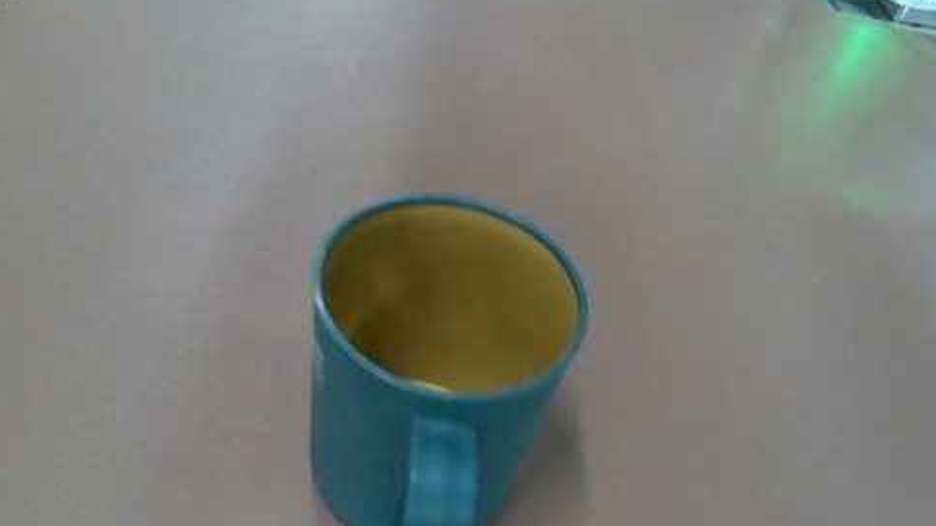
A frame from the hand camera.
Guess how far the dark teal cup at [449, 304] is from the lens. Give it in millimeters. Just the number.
263

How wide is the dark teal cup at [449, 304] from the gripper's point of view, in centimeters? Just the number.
7.0

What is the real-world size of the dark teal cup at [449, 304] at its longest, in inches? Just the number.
4.6

